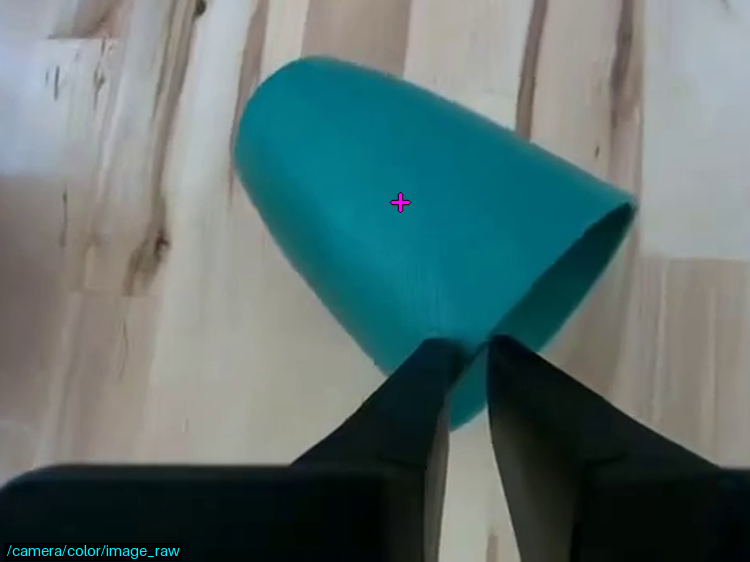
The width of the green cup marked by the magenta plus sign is seven centimetres.
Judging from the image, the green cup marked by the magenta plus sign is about eleven centimetres long.
